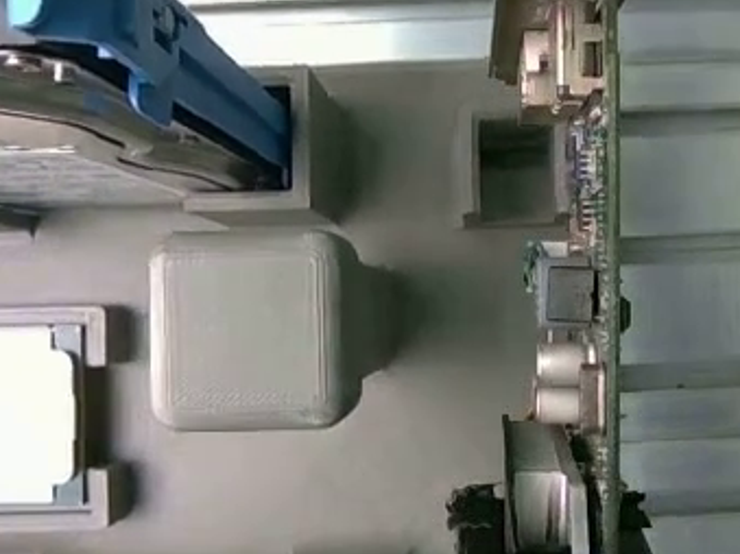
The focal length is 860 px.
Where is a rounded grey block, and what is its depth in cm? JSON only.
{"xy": [252, 330], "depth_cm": 12.2}
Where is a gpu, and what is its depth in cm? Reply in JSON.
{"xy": [603, 334], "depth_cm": 13.2}
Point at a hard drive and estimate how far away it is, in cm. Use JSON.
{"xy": [22, 158], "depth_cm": 16.5}
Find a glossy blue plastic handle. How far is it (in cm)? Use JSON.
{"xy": [134, 27], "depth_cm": 12.2}
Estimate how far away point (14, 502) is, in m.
0.248
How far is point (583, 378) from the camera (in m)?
0.136
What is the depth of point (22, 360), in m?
0.246
